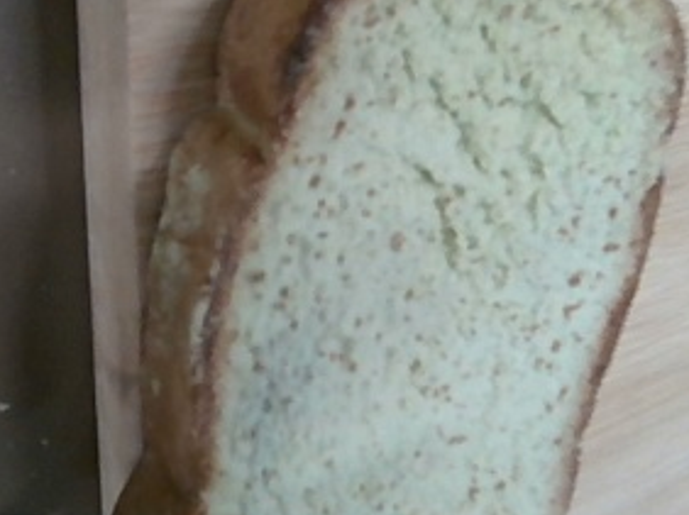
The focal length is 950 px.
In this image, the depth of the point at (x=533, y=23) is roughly 16.2 cm.
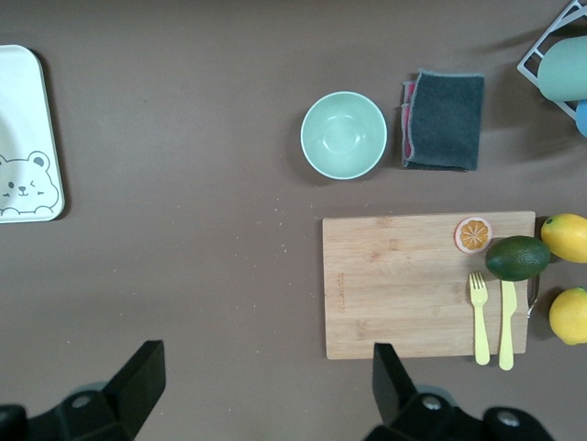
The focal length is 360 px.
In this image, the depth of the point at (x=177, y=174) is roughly 56.3 cm.
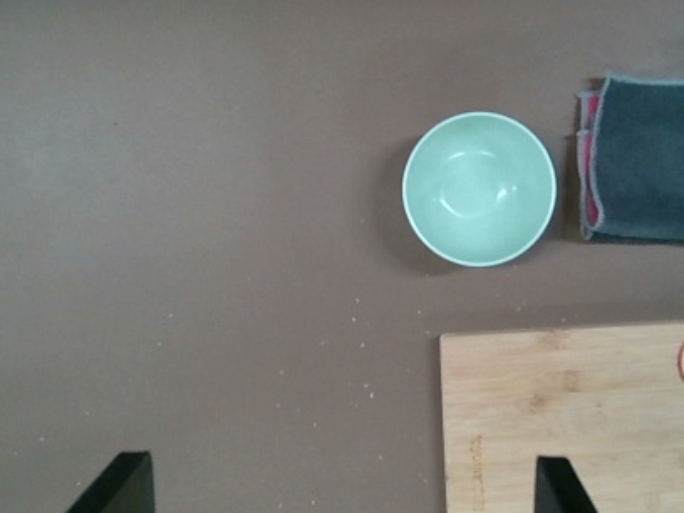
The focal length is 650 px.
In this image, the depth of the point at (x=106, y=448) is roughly 58.7 cm.
